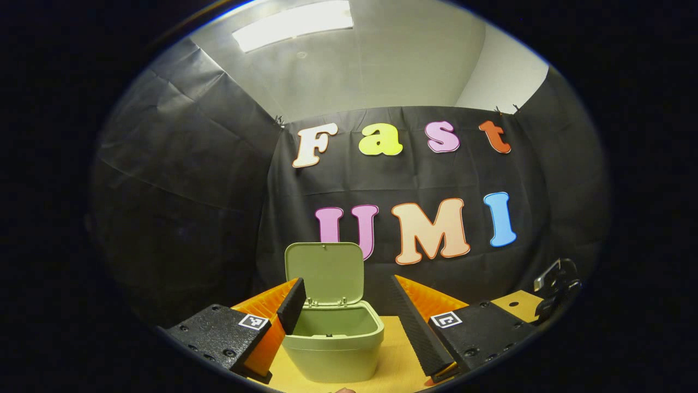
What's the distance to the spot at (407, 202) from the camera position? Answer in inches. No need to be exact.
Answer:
approx. 29 inches
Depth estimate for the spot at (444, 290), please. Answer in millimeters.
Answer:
approx. 611 millimeters
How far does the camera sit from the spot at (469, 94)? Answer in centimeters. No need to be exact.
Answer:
approx. 126 centimeters
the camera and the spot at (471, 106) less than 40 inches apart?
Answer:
no
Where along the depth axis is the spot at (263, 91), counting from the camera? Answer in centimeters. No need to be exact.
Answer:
approx. 173 centimeters
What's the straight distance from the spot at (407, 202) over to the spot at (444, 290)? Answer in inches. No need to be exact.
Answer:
approx. 20 inches
